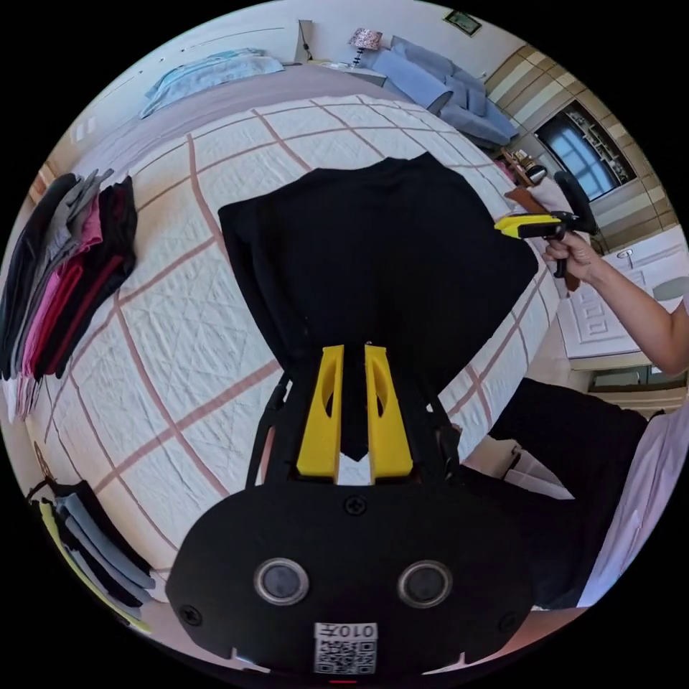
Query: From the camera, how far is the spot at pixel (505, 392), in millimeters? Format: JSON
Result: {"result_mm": 227}
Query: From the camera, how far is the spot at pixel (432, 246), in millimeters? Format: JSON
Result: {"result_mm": 203}
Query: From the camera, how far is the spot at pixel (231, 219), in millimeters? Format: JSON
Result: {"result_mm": 155}
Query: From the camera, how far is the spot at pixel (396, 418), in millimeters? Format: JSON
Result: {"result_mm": 78}
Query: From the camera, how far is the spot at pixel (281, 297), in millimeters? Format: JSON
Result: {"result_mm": 158}
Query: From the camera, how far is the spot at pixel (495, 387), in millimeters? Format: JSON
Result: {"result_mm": 218}
